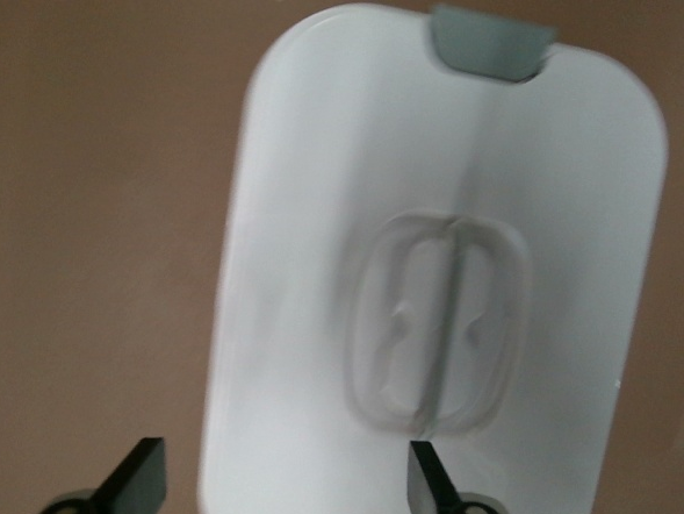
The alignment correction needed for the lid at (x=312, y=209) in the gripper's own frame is 0.9 cm right and 9.3 cm up.
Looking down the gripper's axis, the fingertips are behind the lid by 6.4 cm.
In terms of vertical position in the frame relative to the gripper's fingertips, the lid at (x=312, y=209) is further up.
